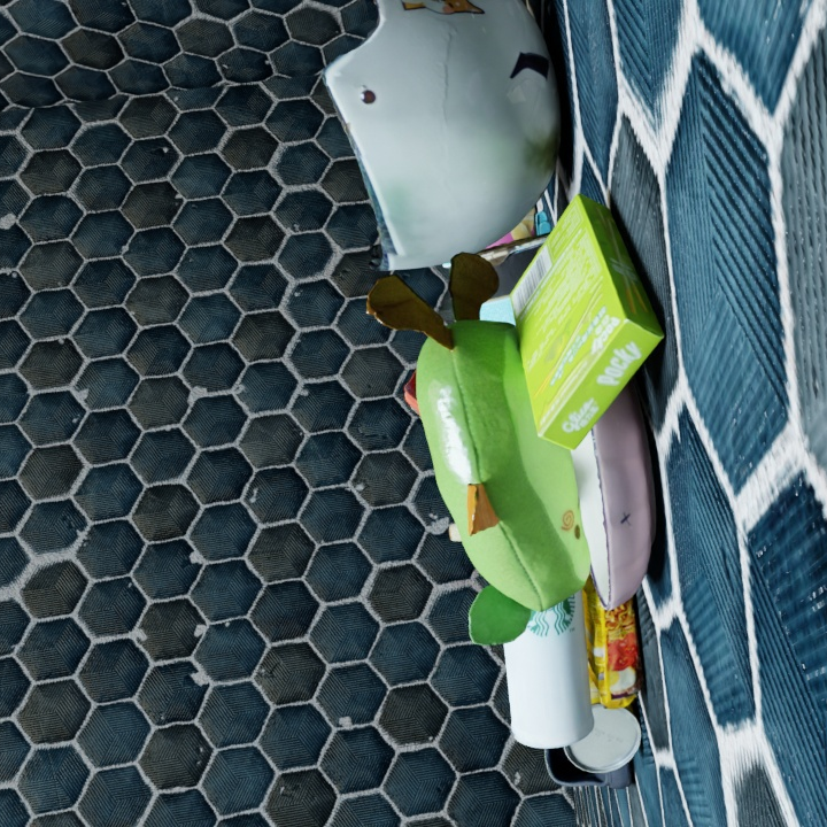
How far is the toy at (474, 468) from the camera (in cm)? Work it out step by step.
Edges: (392, 275), (509, 642)
True size ≈ 24.5 cm
Size in pixels = √((509 - 392)² + (642 - 275)²) = 385 px
Focal length ≈ 1050 px
Distance from the camera = focal length × true size / size in pixels = 1050 × 24.5 / 385 = 66.8 cm
